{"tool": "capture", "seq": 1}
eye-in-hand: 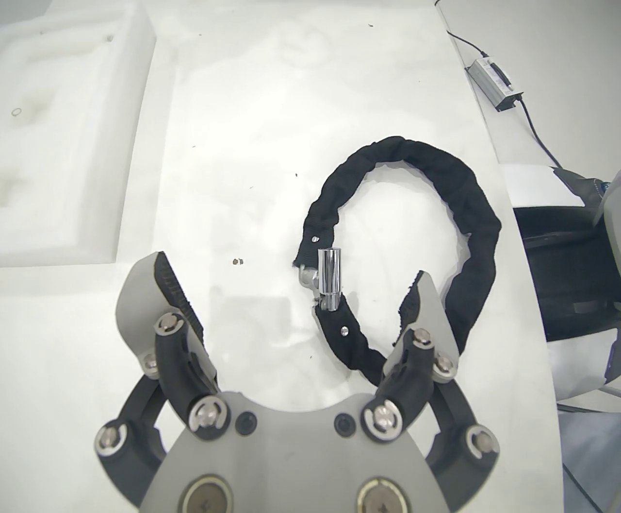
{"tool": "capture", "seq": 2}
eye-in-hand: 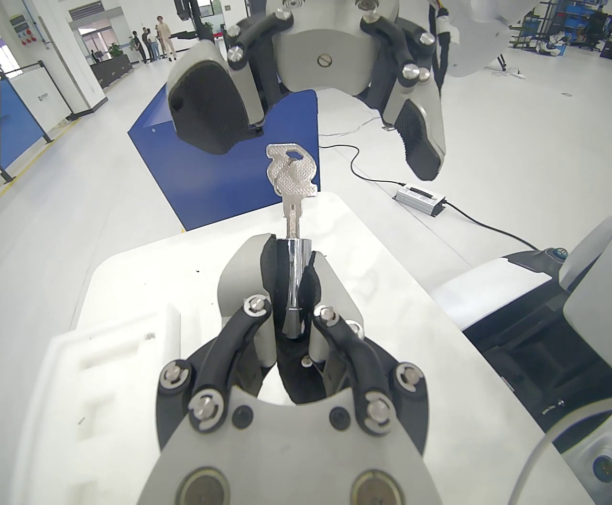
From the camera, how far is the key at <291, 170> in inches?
~5.0 inches

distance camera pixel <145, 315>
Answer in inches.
~14.2 inches

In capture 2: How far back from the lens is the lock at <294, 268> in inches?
~4.2 inches

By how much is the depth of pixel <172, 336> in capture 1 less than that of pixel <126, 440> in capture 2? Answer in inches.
6.6 inches

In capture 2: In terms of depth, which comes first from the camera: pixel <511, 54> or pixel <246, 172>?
pixel <246, 172>

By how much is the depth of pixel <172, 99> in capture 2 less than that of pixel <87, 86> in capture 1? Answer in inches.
3.9 inches

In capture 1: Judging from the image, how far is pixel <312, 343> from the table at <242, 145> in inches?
~8.1 inches

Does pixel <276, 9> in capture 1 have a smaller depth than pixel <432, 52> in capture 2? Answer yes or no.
no

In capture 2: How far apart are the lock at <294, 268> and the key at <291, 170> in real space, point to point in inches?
~2.2 inches

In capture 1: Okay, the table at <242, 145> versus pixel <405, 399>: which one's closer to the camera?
pixel <405, 399>

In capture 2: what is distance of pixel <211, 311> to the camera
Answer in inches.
~15.6 inches

